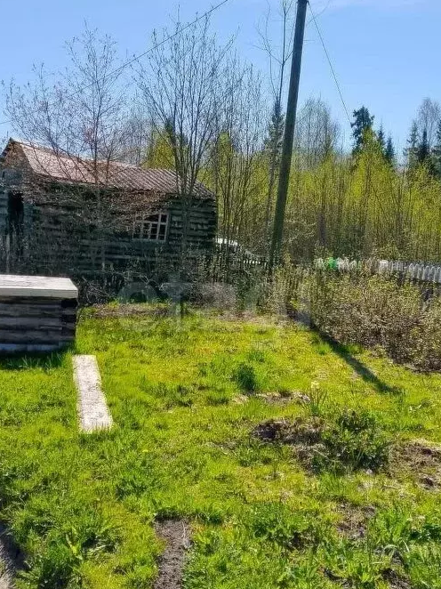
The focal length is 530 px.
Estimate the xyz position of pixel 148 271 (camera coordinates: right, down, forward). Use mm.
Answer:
(-1812, -572, 13312)

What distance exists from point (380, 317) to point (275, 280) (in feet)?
10.2

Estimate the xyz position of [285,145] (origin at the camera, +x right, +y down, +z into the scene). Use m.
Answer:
(1.48, -3.37, 12.03)

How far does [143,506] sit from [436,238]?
2322 centimetres

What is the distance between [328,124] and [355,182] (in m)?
13.2

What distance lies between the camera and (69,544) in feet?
10.2

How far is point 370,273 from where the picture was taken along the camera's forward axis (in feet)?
33.8

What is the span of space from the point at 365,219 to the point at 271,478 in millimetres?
21994

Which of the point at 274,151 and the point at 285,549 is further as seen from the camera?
the point at 274,151

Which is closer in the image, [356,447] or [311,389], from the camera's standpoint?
[356,447]

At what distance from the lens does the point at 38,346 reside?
22.8ft

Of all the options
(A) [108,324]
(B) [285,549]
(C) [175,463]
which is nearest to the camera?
(B) [285,549]

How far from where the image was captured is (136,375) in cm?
633

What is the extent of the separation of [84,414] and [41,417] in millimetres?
400

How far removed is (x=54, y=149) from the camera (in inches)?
465

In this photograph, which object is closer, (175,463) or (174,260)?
(175,463)

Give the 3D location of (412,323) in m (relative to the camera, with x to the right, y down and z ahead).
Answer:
(3.08, 0.46, 8.44)

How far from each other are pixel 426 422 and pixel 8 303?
5.21 m

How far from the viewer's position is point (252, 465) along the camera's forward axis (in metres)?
4.34

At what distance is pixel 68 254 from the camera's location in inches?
451

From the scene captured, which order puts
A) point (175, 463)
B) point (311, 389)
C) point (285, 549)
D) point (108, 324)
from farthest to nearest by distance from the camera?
point (108, 324) > point (311, 389) > point (175, 463) > point (285, 549)

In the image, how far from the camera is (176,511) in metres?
3.58

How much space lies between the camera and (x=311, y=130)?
3587 cm
